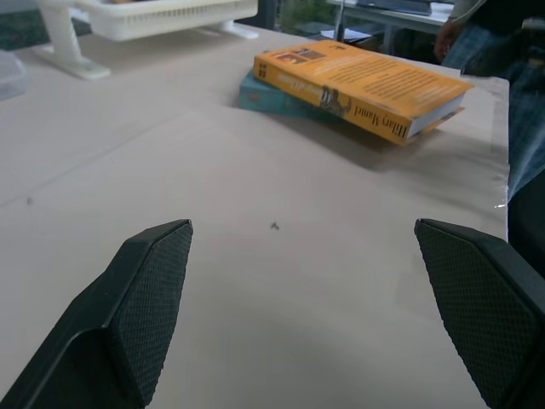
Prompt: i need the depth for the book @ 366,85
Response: 15.2 in

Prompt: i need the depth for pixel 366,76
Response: 16.2 in

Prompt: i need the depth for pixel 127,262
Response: 2.8 in

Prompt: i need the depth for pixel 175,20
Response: 21.4 in

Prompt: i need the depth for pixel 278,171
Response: 13.5 in

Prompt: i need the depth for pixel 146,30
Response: 20.3 in

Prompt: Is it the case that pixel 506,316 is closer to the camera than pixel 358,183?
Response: yep

